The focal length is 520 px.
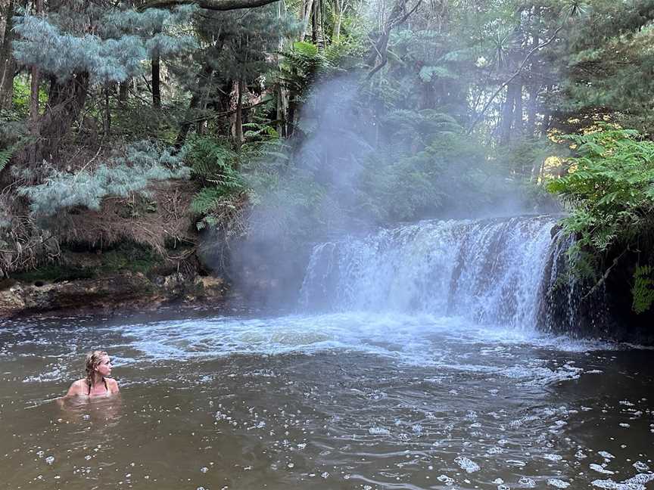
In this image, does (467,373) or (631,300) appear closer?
(467,373)

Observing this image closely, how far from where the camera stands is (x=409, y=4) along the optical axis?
61.7 feet

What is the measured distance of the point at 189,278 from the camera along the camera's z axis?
11.4 m

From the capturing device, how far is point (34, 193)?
8.77 metres

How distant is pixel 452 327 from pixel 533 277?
5.57 feet

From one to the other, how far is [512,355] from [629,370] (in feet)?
4.67

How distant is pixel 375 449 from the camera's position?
4.17 m

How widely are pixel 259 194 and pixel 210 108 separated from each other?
439 centimetres

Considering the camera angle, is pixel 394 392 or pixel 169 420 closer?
pixel 169 420

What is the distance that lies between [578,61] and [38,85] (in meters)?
15.5

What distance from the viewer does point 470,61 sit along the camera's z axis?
2000 cm

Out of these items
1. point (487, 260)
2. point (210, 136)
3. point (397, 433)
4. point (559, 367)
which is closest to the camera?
point (397, 433)

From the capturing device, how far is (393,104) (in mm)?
16625

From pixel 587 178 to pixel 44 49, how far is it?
27.8ft

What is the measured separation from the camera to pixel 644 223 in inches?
266

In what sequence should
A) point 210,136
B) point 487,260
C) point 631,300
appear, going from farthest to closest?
point 210,136 > point 487,260 > point 631,300

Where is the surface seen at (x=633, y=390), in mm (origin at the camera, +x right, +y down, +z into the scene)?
(3324, 1582, 5637)

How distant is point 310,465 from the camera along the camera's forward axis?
389cm

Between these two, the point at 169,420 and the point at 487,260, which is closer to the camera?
the point at 169,420

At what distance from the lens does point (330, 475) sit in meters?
3.74

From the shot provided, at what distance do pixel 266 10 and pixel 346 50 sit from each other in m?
2.44

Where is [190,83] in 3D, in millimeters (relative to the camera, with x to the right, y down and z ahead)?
(-3347, -3959, 12719)

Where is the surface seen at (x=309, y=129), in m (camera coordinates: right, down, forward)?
(-0.46, -3.01, 13.55)
